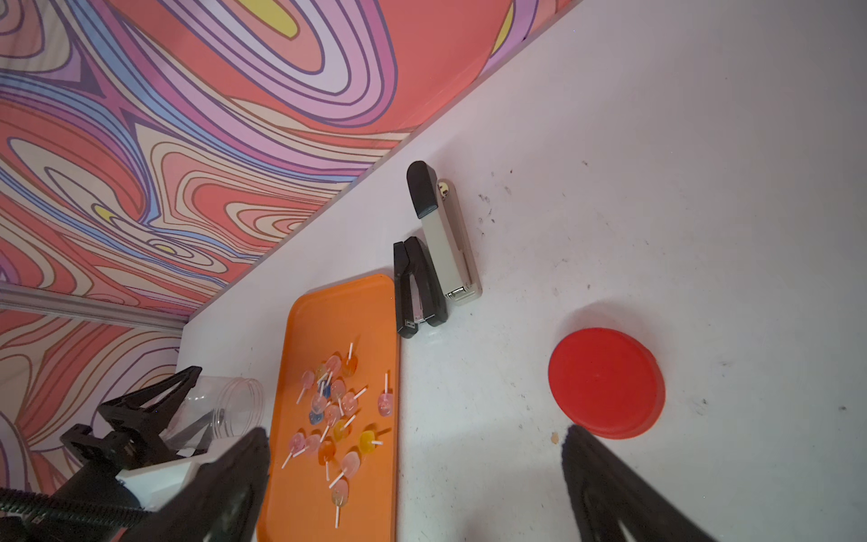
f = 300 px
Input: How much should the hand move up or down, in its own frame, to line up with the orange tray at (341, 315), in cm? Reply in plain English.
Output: Shift 15.8 cm down.
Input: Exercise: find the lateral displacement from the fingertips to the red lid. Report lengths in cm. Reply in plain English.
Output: Something like 13.0 cm to the right.
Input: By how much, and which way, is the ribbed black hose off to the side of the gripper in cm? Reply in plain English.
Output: It comes to 28.0 cm to the left.
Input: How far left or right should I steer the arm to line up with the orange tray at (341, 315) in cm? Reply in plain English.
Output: That's 11.3 cm to the left.
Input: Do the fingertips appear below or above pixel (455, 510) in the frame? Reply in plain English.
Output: In the frame, the fingertips are above pixel (455, 510).
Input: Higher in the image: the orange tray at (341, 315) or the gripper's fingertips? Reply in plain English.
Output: The orange tray at (341, 315) is higher in the image.
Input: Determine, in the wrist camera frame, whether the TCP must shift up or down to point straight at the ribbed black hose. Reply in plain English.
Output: I'd say down.
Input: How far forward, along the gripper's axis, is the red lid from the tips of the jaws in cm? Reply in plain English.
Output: Something like 9.5 cm.
